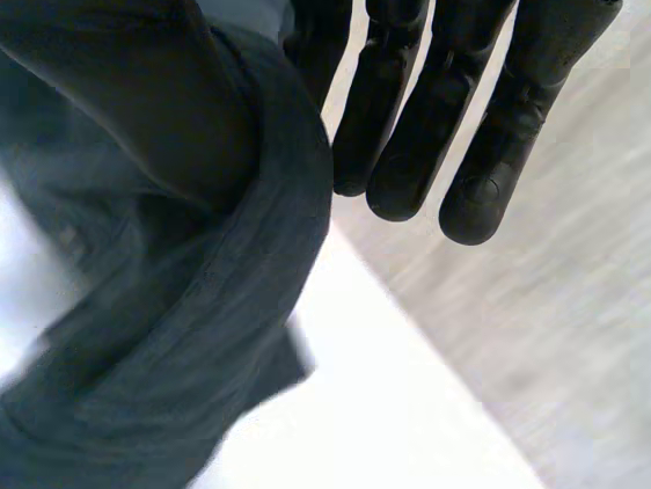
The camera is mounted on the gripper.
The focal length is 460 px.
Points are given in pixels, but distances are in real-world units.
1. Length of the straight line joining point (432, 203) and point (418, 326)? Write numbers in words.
Seven inches
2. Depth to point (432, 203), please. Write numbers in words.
Twenty-six inches
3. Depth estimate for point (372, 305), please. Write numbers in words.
Twenty-six inches
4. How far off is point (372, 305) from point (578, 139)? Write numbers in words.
Fourteen inches
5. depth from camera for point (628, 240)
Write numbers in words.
Twenty-one inches
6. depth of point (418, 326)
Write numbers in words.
Twenty-six inches
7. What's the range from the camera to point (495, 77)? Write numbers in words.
Twenty-four inches
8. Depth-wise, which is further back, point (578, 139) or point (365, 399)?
Point (578, 139)
